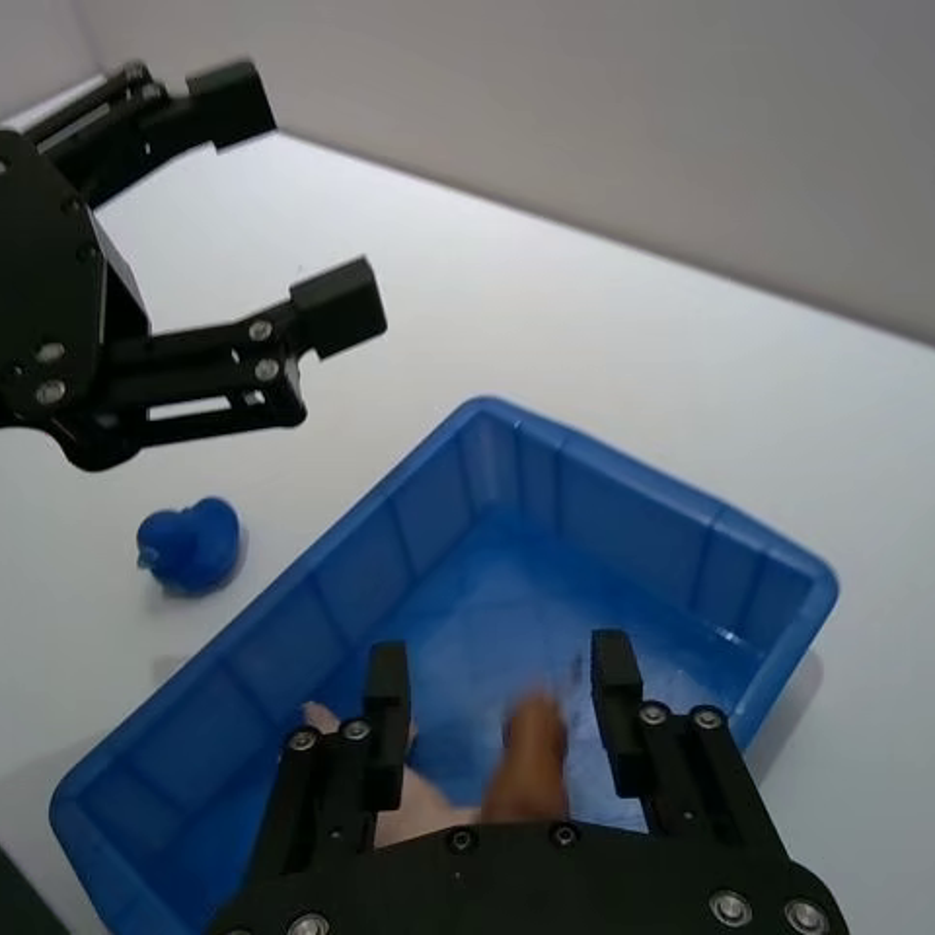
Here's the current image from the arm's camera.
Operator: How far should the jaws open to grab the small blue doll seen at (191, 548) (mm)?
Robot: About 52 millimetres across.
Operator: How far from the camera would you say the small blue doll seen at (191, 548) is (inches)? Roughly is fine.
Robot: About 15 inches.
